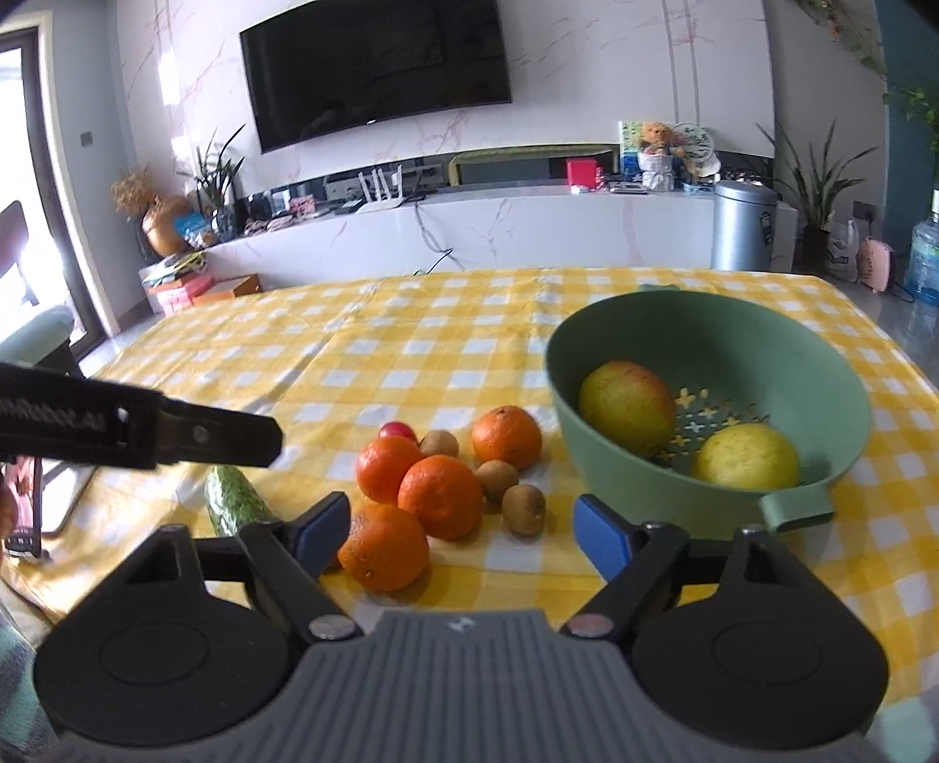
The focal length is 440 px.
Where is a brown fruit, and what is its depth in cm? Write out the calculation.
Position in the image: (523, 502)
Opposite edges: (502, 510), (546, 510)
Apparent size = 546 - 502 = 44 px
Actual size ~ 2.4 cm
Depth = focal length * actual size / apparent size = 440 * 2.4 / 44 = 24.0 cm
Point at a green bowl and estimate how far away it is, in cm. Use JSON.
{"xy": [732, 361], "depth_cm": 28.3}
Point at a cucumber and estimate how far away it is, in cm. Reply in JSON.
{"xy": [233, 499], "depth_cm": 23.8}
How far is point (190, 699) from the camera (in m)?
0.04
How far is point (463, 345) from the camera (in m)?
0.43
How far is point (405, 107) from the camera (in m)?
1.57
